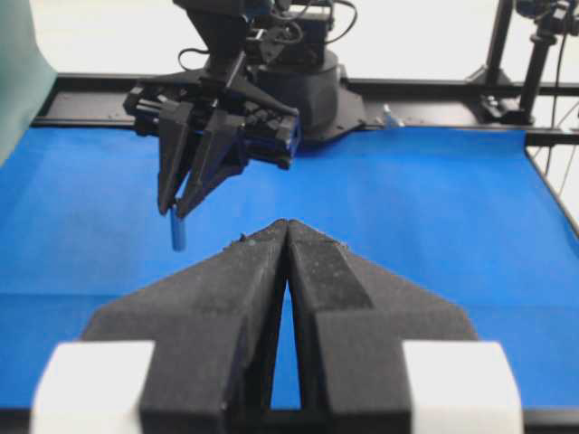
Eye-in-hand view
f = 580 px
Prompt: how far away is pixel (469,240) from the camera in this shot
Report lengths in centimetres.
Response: Approximately 61.1 centimetres.

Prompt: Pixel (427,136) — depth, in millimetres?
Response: About 771 millimetres.

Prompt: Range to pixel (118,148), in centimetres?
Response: It's about 74.2 centimetres away.

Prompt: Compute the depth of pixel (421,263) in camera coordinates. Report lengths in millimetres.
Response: About 576 millimetres from the camera.

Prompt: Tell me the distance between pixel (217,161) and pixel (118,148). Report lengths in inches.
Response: Estimated: 14.5 inches.

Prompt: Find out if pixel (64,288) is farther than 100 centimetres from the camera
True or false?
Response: false

